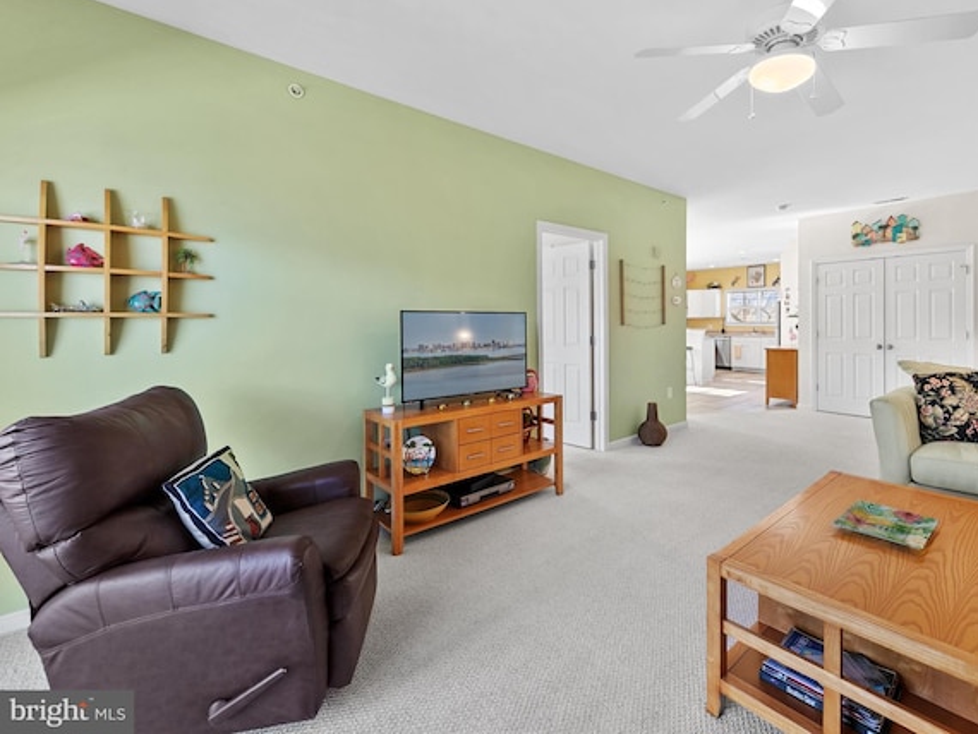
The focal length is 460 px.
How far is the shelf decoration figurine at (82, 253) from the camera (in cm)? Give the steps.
Edges: (64, 256), (103, 259)
Actual size ≈ 16.3 cm
Size in the image = √((103 − 64)² + (259 − 256)²) = 39 px
Distance from the camera = focal length × actual size / size in the image = 460 × 16.3 / 39 = 192.3 cm
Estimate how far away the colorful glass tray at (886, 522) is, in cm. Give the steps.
Edges: (842, 512), (933, 536)
Actual size ≈ 31.9 cm
Size in the image = √((933 − 842)² + (536 − 512)²) = 94 px
Distance from the camera = focal length × actual size / size in the image = 460 × 31.9 / 94 = 156.1 cm
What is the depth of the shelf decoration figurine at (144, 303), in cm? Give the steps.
Edges: (126, 301), (161, 301)
Actual size ≈ 15.3 cm
Size in the image = 161 − 126 = 35 px
Distance from the camera = focal length × actual size / size in the image = 460 × 15.3 / 35 = 201.1 cm
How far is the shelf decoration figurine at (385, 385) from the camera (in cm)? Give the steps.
Edges: (384, 365), (393, 410)
Actual size ≈ 26.3 cm
Size in the image = √((393 − 384)² + (410 − 365)²) = 46 px
Distance from the camera = focal length × actual size / size in the image = 460 × 26.3 / 46 = 263.0 cm
